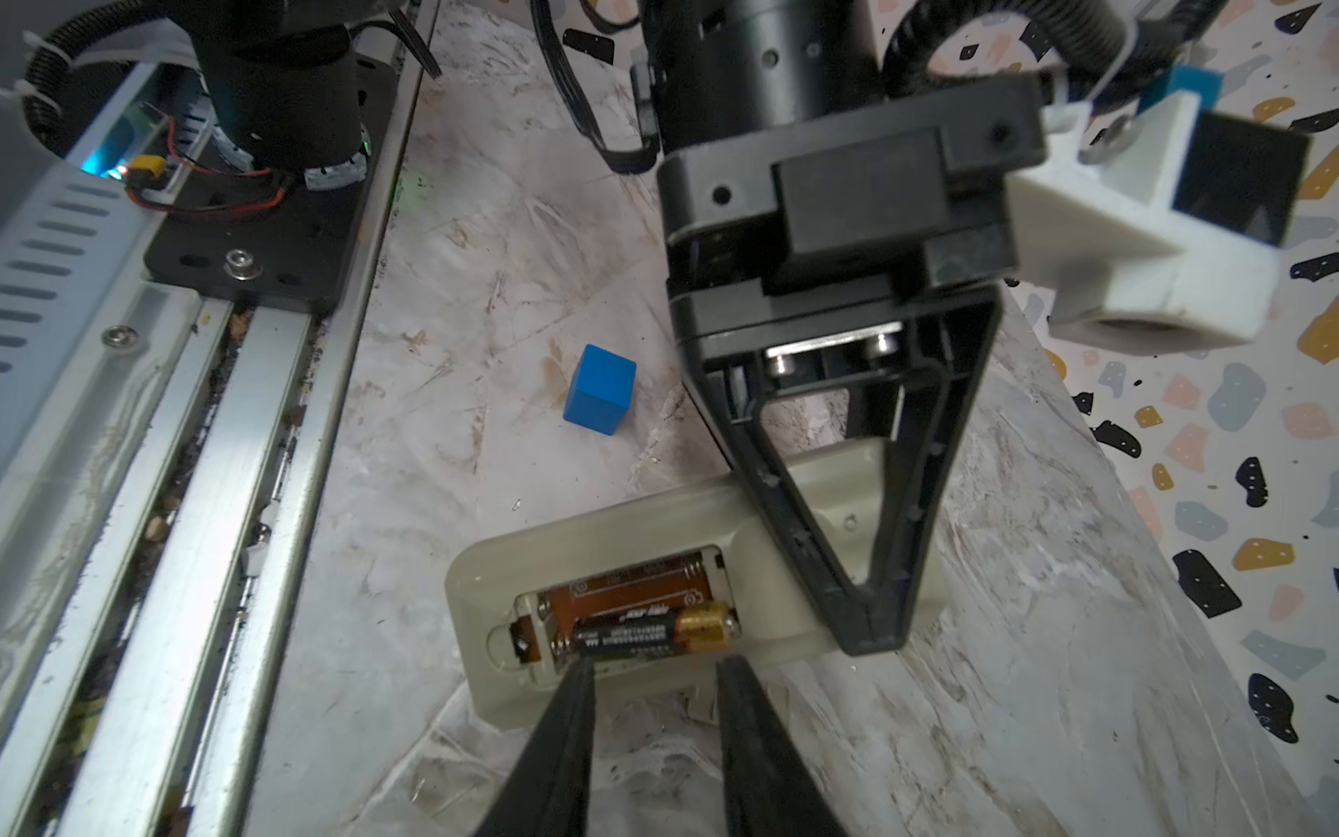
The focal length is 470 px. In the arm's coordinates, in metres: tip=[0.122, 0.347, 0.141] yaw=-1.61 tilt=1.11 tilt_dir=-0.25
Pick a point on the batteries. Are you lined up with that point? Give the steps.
Batteries: pixel (652, 632)
Where the gripper would land if lowered straight down: (532, 720)
Gap right in the image: about 0.008 m
Gap up in the image: about 0.012 m
Image right, in the arm's axes = (cos(yaw), sin(yaw)) = (cos(-1.61), sin(-1.61)) = (-0.039, -0.999)
Image up, in the arm's axes = (-sin(yaw), cos(yaw)) = (0.999, -0.039)
Move = gap right * image right + gap up * image up = 0.008 * (-0.039, -0.999) + 0.012 * (0.999, -0.039) = (0.012, -0.008) m
Goal = tip + move = (0.122, 0.347) + (0.012, -0.008) = (0.134, 0.339) m
Distance to move = sqrt(0.012^2 + (-0.008)^2) = 0.014 m
Lined up (within 0.02 m)? 0.014 < 0.02, so yes
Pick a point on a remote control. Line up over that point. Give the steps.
Remote control: pixel (652, 523)
Where the gripper would land if lowered straight down: (532, 720)
Gap right in the image: about 0.004 m
Gap up in the image: about 0.035 m
Image right, in the arm's axes = (cos(yaw), sin(yaw)) = (cos(-1.61), sin(-1.61)) = (-0.039, -0.999)
Image up, in the arm's axes = (-sin(yaw), cos(yaw)) = (0.999, -0.039)
Move = gap right * image right + gap up * image up = 0.004 * (-0.039, -0.999) + 0.035 * (0.999, -0.039) = (0.035, -0.005) m
Goal = tip + move = (0.122, 0.347) + (0.035, -0.005) = (0.157, 0.342) m
Distance to move = sqrt(0.035^2 + (-0.005)^2) = 0.035 m
Lined up before moving (within 0.02 m)? 0.035 >= 0.02, so no
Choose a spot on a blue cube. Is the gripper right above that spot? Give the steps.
Blue cube: pixel (600, 388)
Where the gripper would land if lowered straight down: (532, 720)
Gap right in the image: about 0.009 m
Gap up in the image: about 0.136 m
Image right, in the arm's axes = (cos(yaw), sin(yaw)) = (cos(-1.61), sin(-1.61)) = (-0.039, -0.999)
Image up, in the arm's axes = (-sin(yaw), cos(yaw)) = (0.999, -0.039)
Move = gap right * image right + gap up * image up = 0.009 * (-0.039, -0.999) + 0.136 * (0.999, -0.039) = (0.136, -0.014) m
Goal = tip + move = (0.122, 0.347) + (0.136, -0.014) = (0.258, 0.333) m
Distance to move = sqrt(0.136^2 + (-0.014)^2) = 0.137 m
Lined up (within 0.02 m)? 0.137 >= 0.02, so no
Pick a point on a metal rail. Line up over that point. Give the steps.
Metal rail: pixel (216, 434)
Where the gripper would land if lowered straight down: (532, 720)
Gap right in the image: about -0.143 m
Gap up in the image: about 0.091 m
Image right, in the arm's axes = (cos(yaw), sin(yaw)) = (cos(-1.61), sin(-1.61)) = (-0.039, -0.999)
Image up, in the arm's axes = (-sin(yaw), cos(yaw)) = (0.999, -0.039)
Move = gap right * image right + gap up * image up = -0.143 * (-0.039, -0.999) + 0.091 * (0.999, -0.039) = (0.096, 0.139) m
Goal = tip + move = (0.122, 0.347) + (0.096, 0.139) = (0.218, 0.486) m
Distance to move = sqrt(0.096^2 + 0.139^2) = 0.169 m
Lined up before moving (within 0.02 m)? 0.169 >= 0.02, so no
